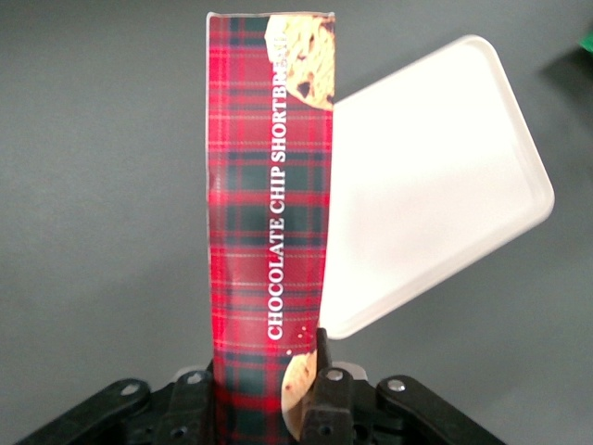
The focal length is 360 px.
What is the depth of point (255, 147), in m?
0.11
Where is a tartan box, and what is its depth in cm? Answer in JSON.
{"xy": [269, 122], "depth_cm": 10.8}
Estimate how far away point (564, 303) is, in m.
0.49
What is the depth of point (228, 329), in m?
0.11
